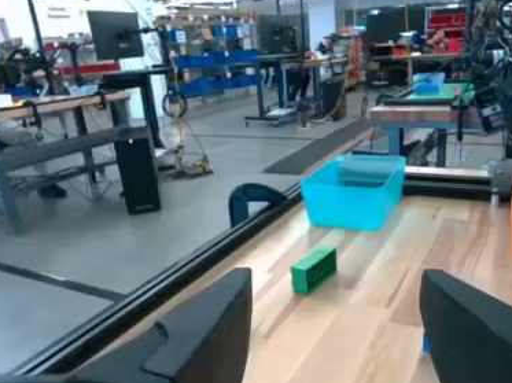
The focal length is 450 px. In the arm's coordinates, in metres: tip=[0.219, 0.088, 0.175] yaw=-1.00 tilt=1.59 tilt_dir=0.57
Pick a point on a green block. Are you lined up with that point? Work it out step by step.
Green block: pixel (315, 269)
Where the gripper would land if it went straight down: below the image
Offset right in the image ≈ -0.013 m
Offset up in the image ≈ 0.352 m
Image right, in the arm's axes = (cos(yaw), sin(yaw)) = (cos(-1.00), sin(-1.00)) = (0.540, -0.841)
Image up, in the arm's axes = (-sin(yaw), cos(yaw)) = (0.841, 0.540)
Move = offset right × image right + offset up × image up = -0.013 × (0.540, -0.841) + 0.352 × (0.841, 0.540) = (0.289, 0.201) m
Goal = tip + move = (0.219, 0.088) + (0.289, 0.201) = (0.508, 0.289) m
Length of the move = √(0.289² + 0.201²) = 0.352 m
Lined up (within 0.02 m)? 0.352 ≥ 0.02, so no
